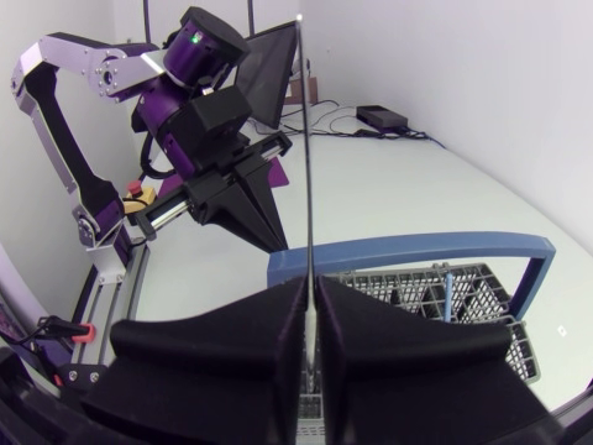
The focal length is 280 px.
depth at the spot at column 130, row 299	14.7 inches
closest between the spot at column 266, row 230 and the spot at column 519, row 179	the spot at column 266, row 230
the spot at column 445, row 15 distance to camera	24.6 inches
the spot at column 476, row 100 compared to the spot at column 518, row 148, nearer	the spot at column 518, row 148
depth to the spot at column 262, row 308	2.6 inches
